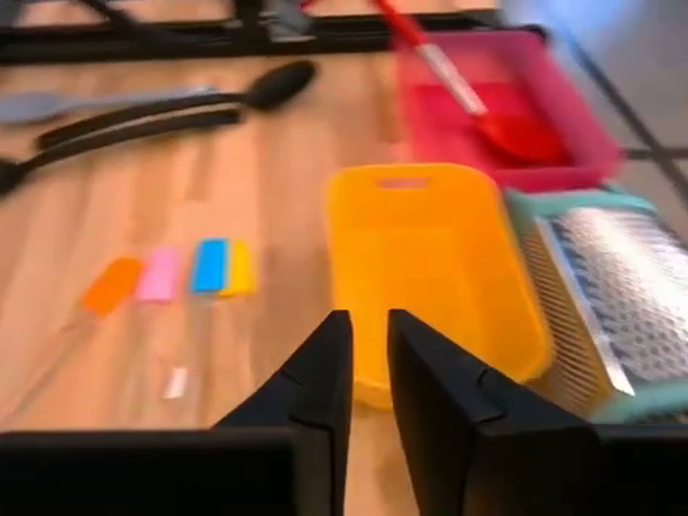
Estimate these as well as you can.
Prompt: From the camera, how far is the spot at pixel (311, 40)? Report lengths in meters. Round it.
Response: 0.66 meters

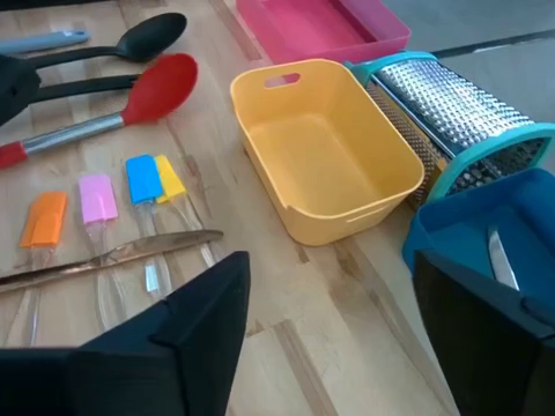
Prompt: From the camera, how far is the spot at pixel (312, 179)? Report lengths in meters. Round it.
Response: 0.44 meters

